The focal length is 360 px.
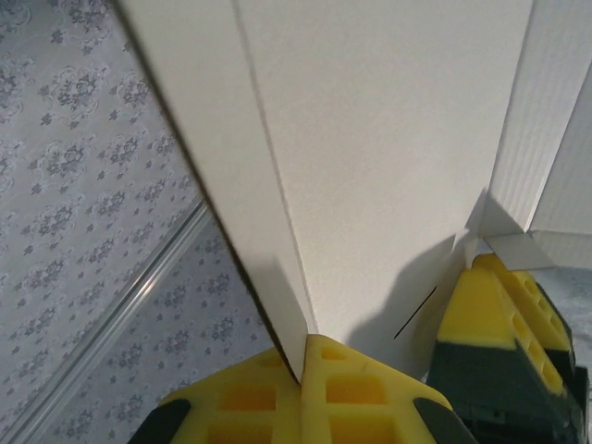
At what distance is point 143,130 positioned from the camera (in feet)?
1.737

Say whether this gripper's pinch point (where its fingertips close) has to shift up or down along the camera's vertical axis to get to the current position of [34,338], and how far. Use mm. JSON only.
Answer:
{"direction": "down", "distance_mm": 141}

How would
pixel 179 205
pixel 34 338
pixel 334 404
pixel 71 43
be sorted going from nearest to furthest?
pixel 334 404 → pixel 71 43 → pixel 34 338 → pixel 179 205

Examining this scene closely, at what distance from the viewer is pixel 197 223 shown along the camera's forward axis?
75.4cm

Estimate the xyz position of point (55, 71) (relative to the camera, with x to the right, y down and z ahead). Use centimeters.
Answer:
(-25.5, -15.9, 37.7)

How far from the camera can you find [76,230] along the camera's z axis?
511 mm

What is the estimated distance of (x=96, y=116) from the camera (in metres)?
0.446

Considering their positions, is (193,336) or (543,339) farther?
(193,336)

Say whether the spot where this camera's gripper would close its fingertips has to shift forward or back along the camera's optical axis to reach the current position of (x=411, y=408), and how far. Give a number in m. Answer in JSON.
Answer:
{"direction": "back", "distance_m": 0.033}

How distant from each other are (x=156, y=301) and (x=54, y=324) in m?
0.175

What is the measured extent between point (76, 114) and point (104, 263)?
0.271 metres

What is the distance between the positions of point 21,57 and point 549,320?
1.568 feet

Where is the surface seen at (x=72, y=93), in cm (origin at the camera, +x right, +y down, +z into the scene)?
(-25.4, -14.6, 40.5)

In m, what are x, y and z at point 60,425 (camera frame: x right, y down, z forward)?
(-0.409, 0.350, 0.618)

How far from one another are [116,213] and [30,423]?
385 mm

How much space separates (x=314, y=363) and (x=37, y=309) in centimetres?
59.2

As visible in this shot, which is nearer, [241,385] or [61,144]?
[241,385]

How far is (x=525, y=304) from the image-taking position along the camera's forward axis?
0.190 meters

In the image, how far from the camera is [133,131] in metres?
0.512

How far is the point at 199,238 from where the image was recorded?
0.753 meters

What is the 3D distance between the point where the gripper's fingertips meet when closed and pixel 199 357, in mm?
626

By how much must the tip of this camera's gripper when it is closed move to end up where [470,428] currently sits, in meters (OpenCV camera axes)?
(0.085, 0.068, 0.085)

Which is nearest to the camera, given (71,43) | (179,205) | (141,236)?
(71,43)

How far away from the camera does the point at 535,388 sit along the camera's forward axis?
15.4cm

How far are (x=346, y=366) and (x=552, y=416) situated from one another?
138mm

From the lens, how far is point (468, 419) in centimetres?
17.7

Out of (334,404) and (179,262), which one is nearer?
(334,404)
